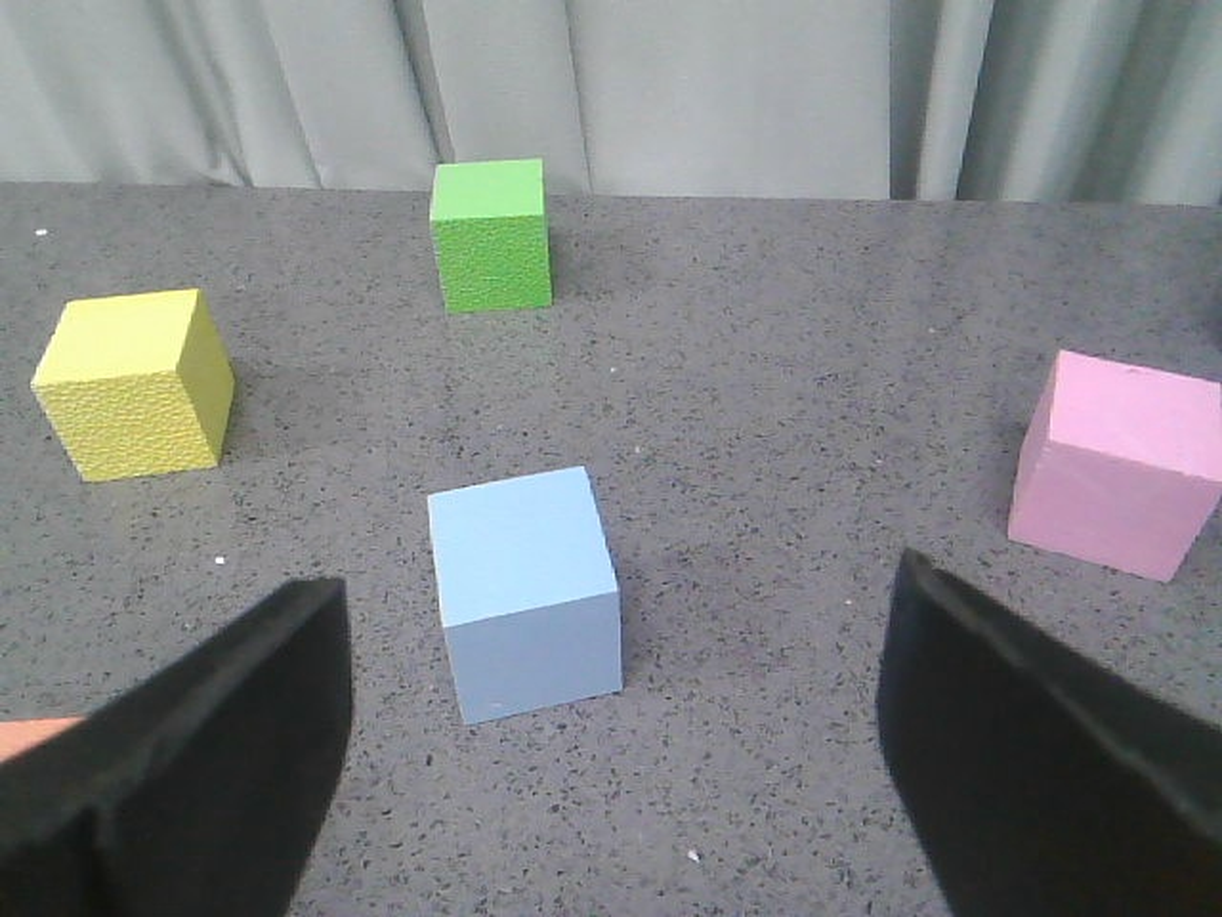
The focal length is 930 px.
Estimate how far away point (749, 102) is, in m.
0.583
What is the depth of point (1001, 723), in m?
0.086
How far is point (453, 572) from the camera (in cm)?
31.9
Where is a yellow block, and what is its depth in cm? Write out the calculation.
Pixel: (132, 383)
Edges: (36, 397), (233, 373)
Span in pixels = sqrt((233 - 36)^2 + (397 - 373)^2) = 198 px
Real span: about 9.1 cm
Distance = focal length * real span / span in pixels = 930 * 9.1 / 198 = 42.7 cm
